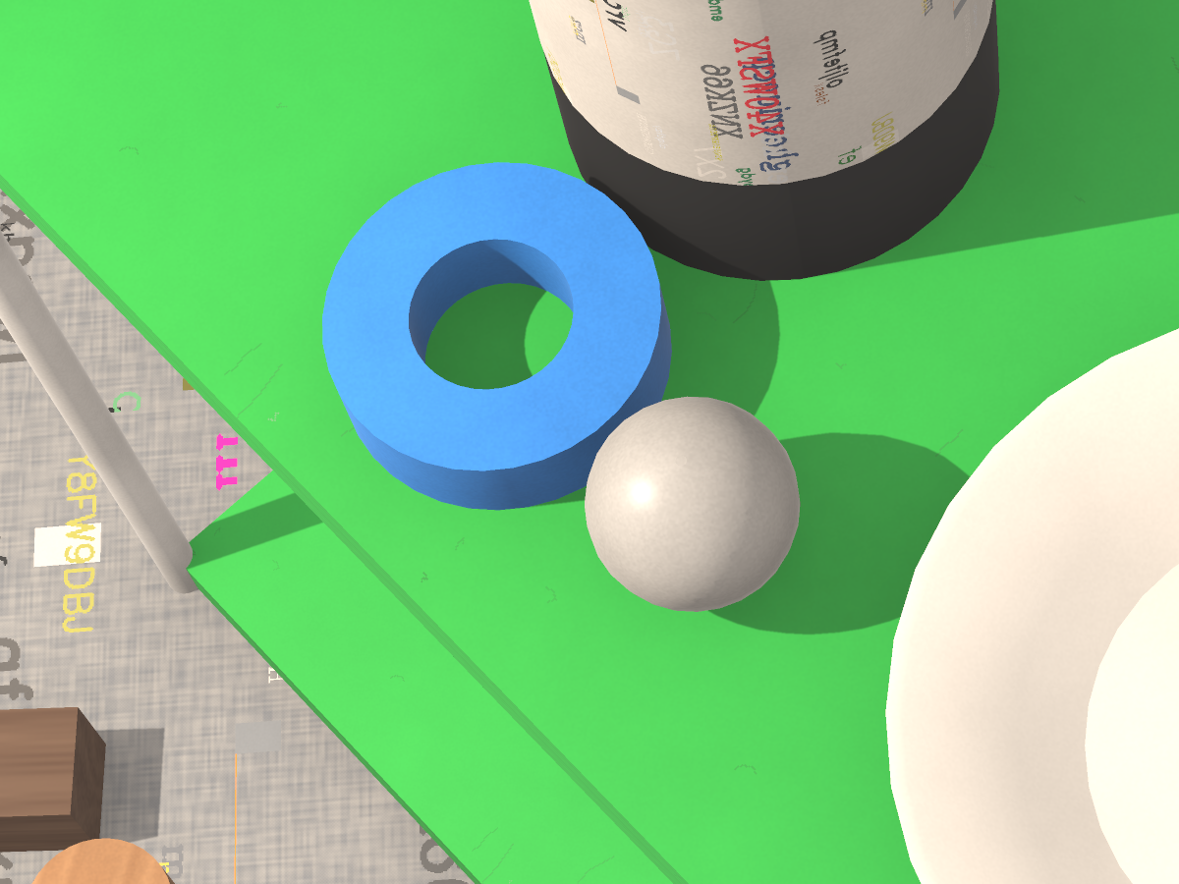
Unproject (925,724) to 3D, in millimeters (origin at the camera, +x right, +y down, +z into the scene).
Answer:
(60, 51, 641)

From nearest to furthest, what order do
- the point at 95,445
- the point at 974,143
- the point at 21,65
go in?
the point at 974,143
the point at 21,65
the point at 95,445

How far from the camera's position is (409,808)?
100.5 cm

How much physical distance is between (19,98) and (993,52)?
0.203 meters

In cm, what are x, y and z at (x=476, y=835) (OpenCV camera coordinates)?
(-3.2, 10.9, 99.4)

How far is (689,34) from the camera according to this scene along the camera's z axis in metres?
0.618

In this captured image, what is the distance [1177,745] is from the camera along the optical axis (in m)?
0.649

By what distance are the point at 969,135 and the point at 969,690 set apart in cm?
11.4

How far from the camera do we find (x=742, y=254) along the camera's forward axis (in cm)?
69.4

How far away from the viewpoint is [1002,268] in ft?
2.287

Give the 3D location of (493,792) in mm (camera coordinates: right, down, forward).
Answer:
(-27, 98, 999)

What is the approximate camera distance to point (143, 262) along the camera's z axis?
72.2cm

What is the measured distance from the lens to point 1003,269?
2.287ft

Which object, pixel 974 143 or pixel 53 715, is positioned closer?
pixel 974 143

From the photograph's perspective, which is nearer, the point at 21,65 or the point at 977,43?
the point at 977,43

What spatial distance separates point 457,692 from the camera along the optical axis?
101.2 cm

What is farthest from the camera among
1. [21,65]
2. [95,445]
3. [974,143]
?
[95,445]

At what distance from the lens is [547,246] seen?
0.690 meters

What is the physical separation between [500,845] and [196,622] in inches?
4.79

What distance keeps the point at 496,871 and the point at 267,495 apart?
0.136 m

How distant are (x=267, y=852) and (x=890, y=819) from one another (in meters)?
0.394

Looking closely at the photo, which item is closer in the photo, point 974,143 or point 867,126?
point 867,126

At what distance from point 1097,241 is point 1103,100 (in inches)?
1.23
